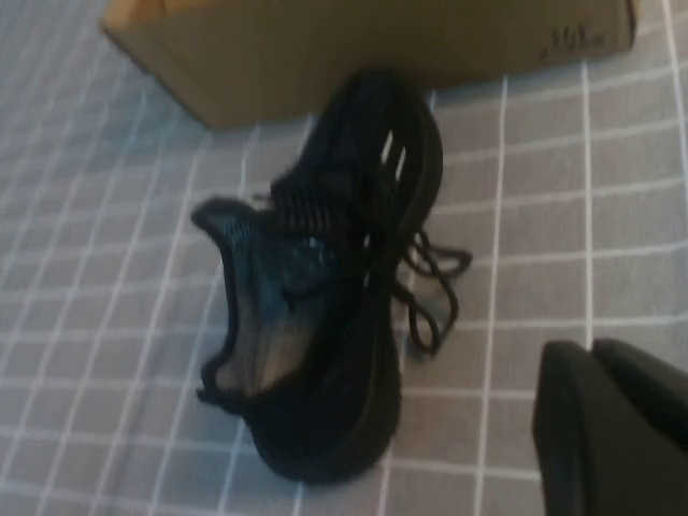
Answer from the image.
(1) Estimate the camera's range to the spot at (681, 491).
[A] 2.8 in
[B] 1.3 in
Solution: A
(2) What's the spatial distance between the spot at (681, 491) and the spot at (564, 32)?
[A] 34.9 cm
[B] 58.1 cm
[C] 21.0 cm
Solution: A
